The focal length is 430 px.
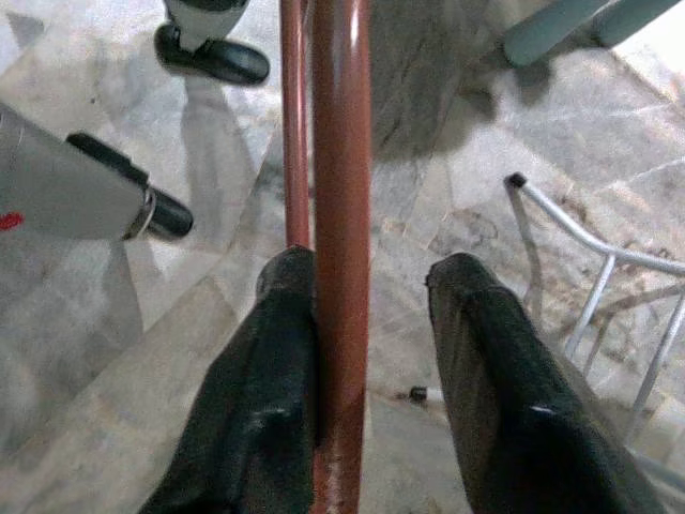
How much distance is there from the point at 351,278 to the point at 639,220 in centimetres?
119.2

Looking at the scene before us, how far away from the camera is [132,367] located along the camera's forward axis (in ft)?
2.539

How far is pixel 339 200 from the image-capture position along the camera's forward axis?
0.071 m

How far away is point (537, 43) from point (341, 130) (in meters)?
0.955

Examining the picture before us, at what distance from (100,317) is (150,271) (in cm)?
11.5

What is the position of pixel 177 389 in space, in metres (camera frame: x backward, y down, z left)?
(-0.793, 0.249, 0.299)

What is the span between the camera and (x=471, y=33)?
2.956ft

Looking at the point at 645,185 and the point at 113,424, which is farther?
the point at 645,185

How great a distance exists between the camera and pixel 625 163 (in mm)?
1010

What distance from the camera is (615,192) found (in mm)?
1008

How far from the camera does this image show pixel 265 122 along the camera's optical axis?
2.611ft

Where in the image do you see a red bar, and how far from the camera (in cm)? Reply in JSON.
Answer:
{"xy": [339, 160], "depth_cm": 7.2}

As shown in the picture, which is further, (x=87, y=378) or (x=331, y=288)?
(x=87, y=378)

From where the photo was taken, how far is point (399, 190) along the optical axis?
87.6 centimetres

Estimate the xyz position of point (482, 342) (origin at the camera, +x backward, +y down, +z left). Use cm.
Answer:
(-6.7, 1.4, -2.2)

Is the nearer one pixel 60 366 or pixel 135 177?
pixel 135 177

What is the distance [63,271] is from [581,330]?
0.935 m

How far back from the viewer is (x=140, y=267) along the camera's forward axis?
2.501 feet
